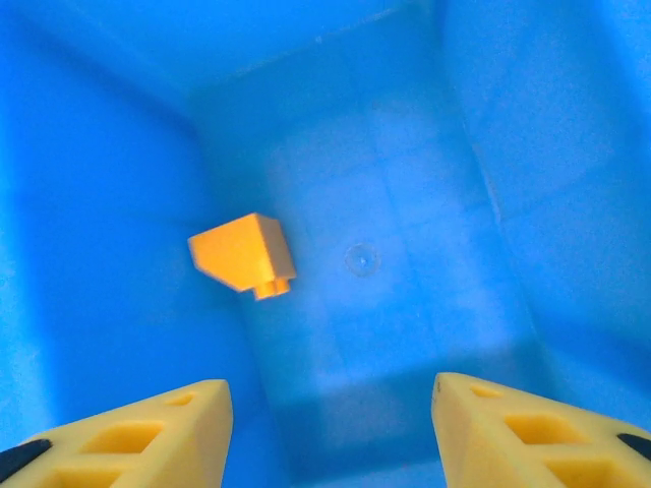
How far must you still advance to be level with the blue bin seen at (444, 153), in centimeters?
About 10.9 cm, forward only.
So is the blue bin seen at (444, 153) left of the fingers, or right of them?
Looks like right.
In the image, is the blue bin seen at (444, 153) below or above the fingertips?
The blue bin seen at (444, 153) appears above the fingertips in the image.
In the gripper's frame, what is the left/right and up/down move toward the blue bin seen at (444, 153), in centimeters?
You'd move 5.2 cm right and 3.3 cm up.
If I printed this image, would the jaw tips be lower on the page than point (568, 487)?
No.
